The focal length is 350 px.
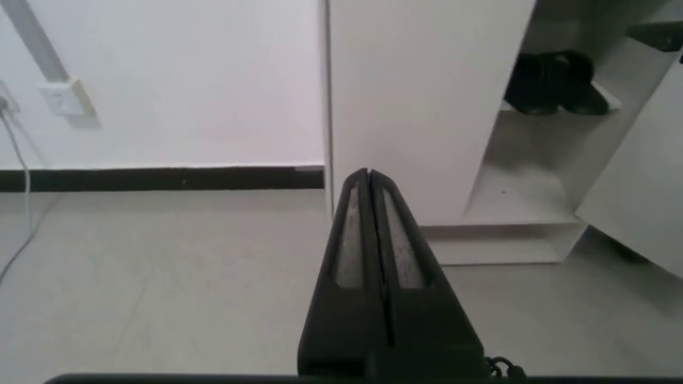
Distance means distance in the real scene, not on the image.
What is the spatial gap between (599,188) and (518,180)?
13.4cm

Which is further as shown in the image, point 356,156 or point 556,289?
point 556,289

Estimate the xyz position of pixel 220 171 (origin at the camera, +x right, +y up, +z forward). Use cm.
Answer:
(-25.9, 5.5, 77.2)

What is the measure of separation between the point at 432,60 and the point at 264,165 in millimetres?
472

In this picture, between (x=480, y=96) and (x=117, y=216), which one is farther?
(x=117, y=216)

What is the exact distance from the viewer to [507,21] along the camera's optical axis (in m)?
0.372

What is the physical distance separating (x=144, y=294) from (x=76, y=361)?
0.422 feet

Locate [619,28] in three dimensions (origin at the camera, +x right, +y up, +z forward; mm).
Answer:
(404, 240, 493)

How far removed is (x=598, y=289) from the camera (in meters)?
0.628

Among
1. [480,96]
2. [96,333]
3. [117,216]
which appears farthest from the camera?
[117,216]

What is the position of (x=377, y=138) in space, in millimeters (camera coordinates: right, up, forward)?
(52, 76, 459)

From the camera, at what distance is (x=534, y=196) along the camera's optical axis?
0.615m

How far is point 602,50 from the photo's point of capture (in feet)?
1.723

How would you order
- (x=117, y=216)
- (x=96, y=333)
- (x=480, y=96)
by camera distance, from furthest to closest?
(x=117, y=216) → (x=96, y=333) → (x=480, y=96)

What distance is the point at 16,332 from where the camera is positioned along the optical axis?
1.871ft

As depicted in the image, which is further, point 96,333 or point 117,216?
point 117,216

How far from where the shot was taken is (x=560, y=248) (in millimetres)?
651

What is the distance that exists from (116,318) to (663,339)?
0.907 m

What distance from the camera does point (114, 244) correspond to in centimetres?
69.4

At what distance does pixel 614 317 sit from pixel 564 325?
0.095 m

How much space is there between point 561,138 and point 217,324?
2.240 ft

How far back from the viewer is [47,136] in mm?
713

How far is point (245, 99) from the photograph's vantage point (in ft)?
2.217
